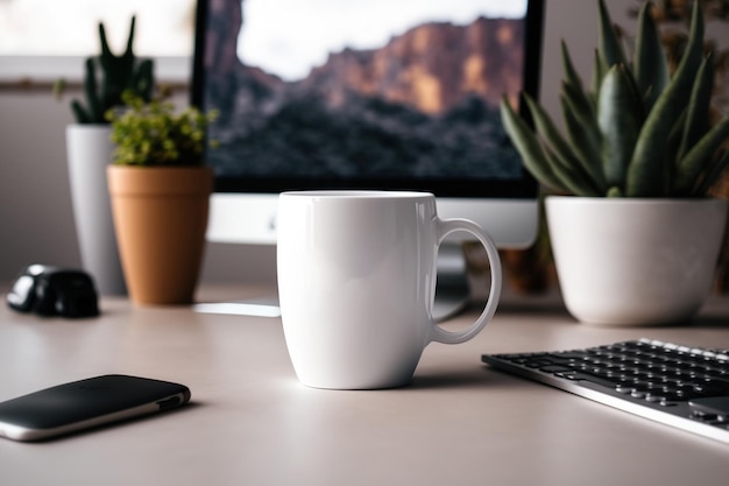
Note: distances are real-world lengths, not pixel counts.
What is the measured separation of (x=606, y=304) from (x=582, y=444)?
475 millimetres

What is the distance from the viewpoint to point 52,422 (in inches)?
20.5

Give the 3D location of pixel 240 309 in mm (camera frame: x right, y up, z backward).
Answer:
(-141, -75, -1069)

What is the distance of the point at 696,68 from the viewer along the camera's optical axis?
976 millimetres

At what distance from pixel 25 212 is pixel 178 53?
38 cm

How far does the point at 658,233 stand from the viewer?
3.12 ft

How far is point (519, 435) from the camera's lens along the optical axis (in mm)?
537

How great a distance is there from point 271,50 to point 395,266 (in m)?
0.64

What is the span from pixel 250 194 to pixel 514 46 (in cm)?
37

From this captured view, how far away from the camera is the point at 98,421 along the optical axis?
543mm

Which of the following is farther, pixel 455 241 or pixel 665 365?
pixel 455 241

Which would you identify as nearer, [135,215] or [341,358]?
[341,358]

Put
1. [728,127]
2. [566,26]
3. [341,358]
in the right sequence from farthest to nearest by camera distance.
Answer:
[566,26]
[728,127]
[341,358]

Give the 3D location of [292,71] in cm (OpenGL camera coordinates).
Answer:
(-9, 22, -119)

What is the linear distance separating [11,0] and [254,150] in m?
0.70

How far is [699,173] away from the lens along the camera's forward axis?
97 centimetres

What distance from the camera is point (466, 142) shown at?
113 cm

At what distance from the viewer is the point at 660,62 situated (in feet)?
3.33

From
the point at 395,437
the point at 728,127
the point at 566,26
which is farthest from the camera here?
the point at 566,26

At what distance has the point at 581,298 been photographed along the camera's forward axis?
0.99 meters

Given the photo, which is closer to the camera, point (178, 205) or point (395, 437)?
point (395, 437)

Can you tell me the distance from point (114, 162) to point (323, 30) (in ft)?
1.00

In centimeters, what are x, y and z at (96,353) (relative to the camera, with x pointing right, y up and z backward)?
(-23, -9, -80)
